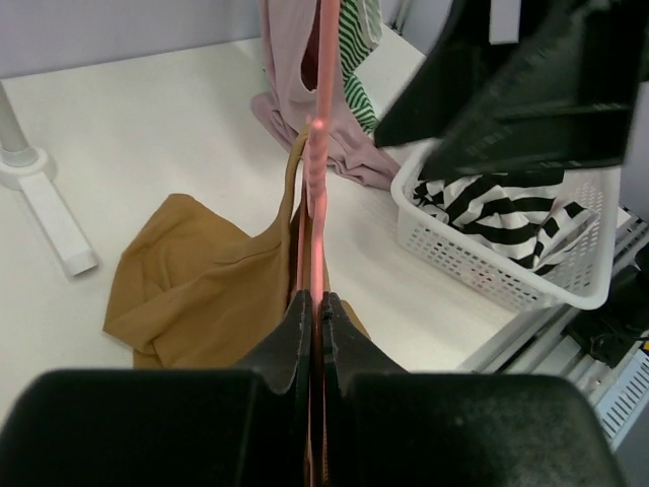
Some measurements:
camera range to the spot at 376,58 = 84.3 cm
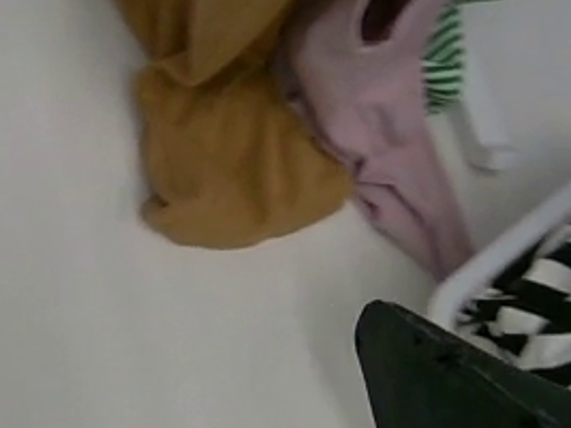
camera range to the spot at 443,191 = 65.5 cm
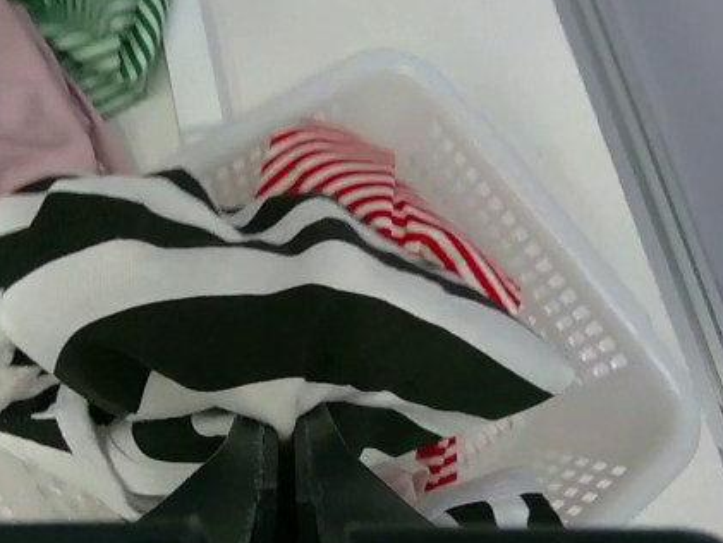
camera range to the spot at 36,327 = 12.0 cm
